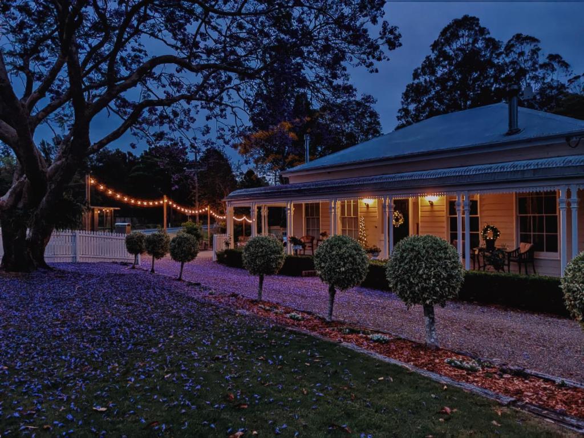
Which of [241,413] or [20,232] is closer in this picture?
[241,413]

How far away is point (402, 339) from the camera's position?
21.4 feet

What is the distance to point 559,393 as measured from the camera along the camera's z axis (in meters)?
4.44

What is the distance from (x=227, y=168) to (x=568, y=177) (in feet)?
103

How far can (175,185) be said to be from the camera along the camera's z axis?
14.1 meters

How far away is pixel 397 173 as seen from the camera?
16.4 metres

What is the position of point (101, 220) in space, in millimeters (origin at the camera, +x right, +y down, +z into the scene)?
(-15228, 160, 32969)

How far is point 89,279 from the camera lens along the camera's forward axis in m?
11.1

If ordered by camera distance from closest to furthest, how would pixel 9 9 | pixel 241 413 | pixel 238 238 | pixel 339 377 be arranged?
pixel 241 413, pixel 339 377, pixel 9 9, pixel 238 238

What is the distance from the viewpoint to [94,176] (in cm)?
5097

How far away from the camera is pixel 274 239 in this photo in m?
10.0

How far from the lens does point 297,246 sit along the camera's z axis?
57.8ft

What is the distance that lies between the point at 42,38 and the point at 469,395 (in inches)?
510

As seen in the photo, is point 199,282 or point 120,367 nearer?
point 120,367

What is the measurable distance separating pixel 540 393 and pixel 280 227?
32.7m

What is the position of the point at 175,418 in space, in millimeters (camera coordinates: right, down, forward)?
(-998, 1714, 3541)

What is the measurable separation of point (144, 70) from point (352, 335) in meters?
7.76

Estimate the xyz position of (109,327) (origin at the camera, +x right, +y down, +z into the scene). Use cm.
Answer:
(-291, 173, 658)

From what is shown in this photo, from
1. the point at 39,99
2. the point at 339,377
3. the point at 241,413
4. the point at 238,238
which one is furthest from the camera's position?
the point at 238,238

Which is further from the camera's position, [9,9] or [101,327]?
[9,9]

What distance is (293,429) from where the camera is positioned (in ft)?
11.1

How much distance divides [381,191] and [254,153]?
23032 millimetres

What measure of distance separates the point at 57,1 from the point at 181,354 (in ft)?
26.3
